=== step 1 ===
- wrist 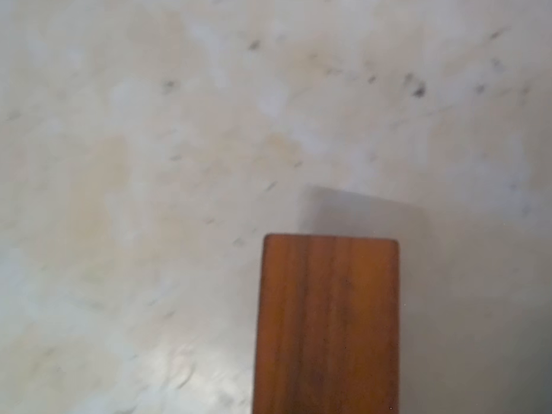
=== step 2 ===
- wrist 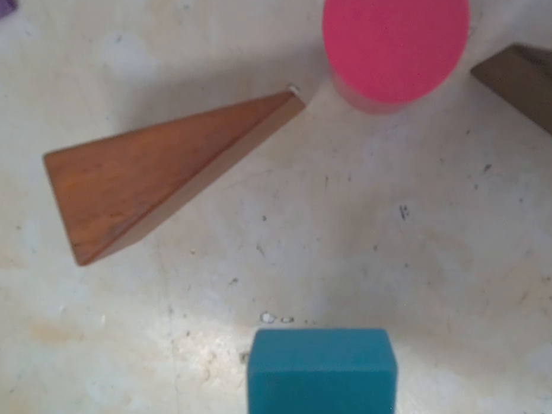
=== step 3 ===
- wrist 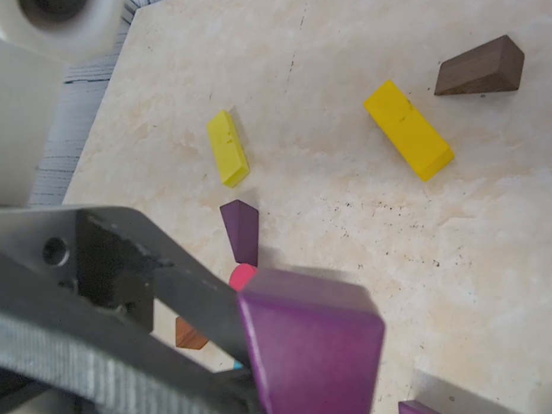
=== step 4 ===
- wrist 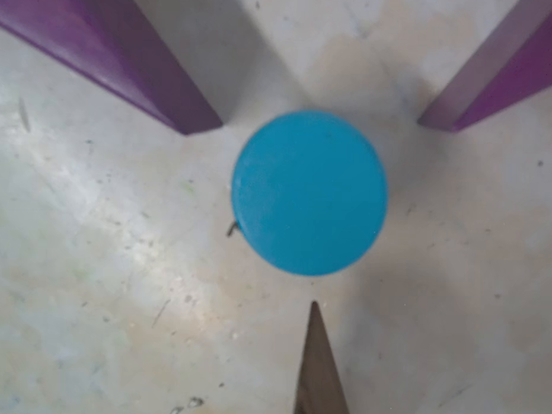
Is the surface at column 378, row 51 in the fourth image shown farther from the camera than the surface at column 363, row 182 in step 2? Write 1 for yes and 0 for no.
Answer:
0
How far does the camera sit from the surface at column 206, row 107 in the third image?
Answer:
0.510 m.
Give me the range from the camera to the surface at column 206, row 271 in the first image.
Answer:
0.108 m.
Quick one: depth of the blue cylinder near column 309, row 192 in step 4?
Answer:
0.073 m.
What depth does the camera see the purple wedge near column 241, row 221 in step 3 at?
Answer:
0.371 m.
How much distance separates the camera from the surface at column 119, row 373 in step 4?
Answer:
0.126 m.
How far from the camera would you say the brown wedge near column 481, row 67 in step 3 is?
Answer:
0.279 m.
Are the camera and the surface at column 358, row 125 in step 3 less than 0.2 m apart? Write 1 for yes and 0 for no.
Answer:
0
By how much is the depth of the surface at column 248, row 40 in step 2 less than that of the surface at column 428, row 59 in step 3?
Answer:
0.213 m.
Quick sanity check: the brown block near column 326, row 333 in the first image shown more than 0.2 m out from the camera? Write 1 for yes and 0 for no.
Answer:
0
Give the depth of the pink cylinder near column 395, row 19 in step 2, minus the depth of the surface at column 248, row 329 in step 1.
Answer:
-0.022 m.
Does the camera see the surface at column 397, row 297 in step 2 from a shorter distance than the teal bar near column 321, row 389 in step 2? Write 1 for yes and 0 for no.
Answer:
0
